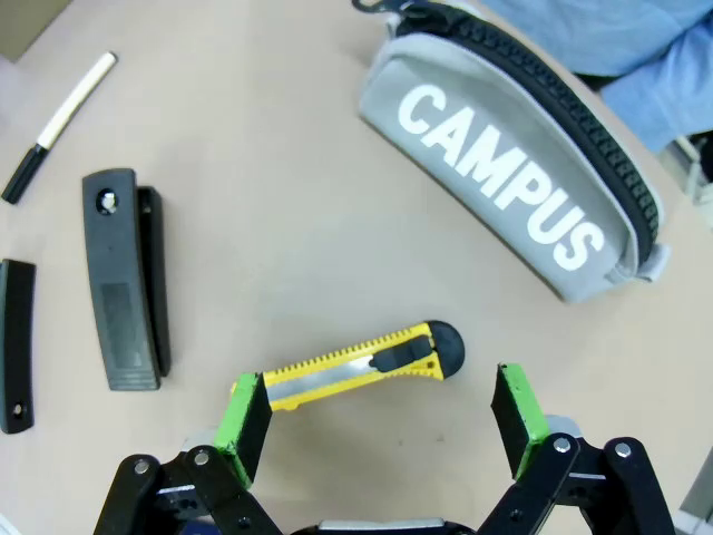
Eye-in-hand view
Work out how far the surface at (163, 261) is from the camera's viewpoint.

23.5cm.

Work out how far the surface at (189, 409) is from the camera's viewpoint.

23.0cm.

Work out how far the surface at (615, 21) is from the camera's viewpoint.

26.3cm.

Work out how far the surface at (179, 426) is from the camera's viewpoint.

22.8cm.

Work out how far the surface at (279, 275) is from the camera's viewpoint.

24.4cm.

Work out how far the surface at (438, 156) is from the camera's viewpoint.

24.3cm.

